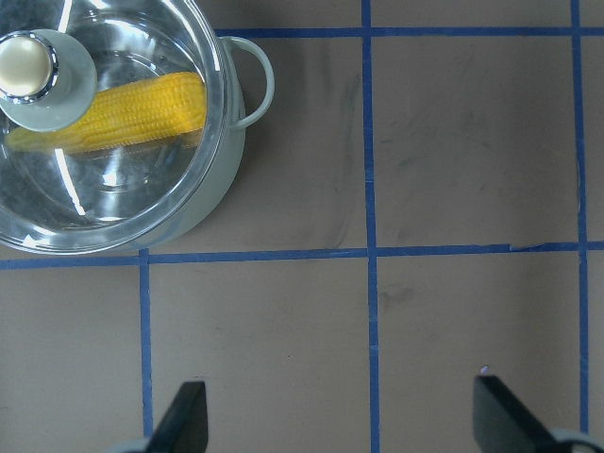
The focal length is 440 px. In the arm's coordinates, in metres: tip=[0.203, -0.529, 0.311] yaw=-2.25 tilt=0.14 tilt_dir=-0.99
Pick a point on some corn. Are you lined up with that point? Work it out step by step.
Corn: pixel (160, 108)
Where the gripper would land: (304, 291)
Error right in the image ~ -0.124 m
Error up in the image ~ 0.169 m
Image right, in the arm's axes = (cos(yaw), sin(yaw)) = (cos(-2.25), sin(-2.25)) = (-0.628, -0.778)
Image up, in the arm's axes = (-sin(yaw), cos(yaw)) = (0.778, -0.628)
Move = error right * image right + error up * image up = -0.124 * (-0.628, -0.778) + 0.169 * (0.778, -0.628) = (0.209, -0.010) m
Goal = tip + move = (0.203, -0.529) + (0.209, -0.010) = (0.412, -0.539) m
Distance to move = sqrt(0.209**2 + (-0.010)**2) = 0.209 m
Lined up (within 0.02 m)? 0.209 >= 0.02, so no
